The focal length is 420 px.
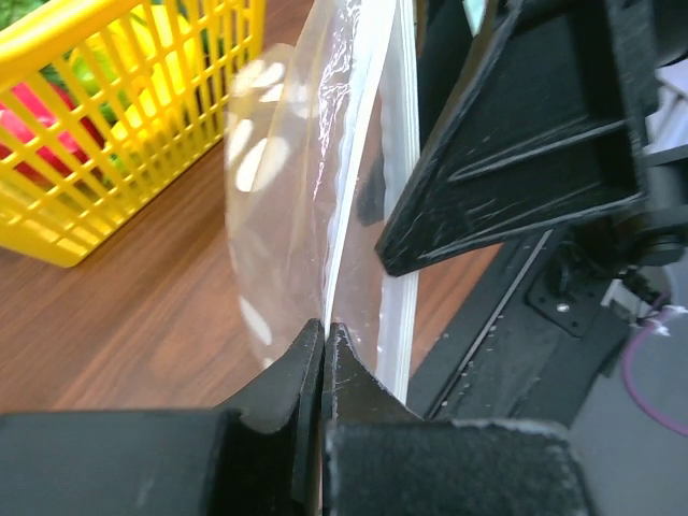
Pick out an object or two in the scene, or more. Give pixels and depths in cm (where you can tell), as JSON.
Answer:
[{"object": "bag", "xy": [285, 194]}, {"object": "yellow basket", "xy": [97, 118], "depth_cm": 27.4}, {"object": "zipper", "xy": [400, 312], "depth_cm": 15.9}]

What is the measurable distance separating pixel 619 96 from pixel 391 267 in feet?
0.26

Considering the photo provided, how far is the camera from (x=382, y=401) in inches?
3.29

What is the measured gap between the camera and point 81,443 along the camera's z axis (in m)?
0.03

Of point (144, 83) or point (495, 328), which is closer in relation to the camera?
point (144, 83)

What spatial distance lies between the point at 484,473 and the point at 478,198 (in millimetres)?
109

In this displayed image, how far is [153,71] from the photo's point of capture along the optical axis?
0.32 m

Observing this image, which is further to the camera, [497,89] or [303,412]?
[497,89]

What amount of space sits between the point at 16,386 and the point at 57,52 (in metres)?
0.29

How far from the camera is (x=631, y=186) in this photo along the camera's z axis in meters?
0.12

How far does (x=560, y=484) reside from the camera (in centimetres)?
3.3

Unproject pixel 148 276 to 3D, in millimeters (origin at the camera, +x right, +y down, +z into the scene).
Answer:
(-193, 15, 398)

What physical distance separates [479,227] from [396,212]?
0.03 m

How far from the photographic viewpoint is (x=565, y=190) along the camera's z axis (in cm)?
13.1

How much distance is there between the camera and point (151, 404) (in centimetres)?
36.2

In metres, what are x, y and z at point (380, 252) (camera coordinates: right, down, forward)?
(0.010, -0.003, 0.139)

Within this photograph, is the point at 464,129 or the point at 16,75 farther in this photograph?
the point at 16,75

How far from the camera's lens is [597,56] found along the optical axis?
0.367 ft
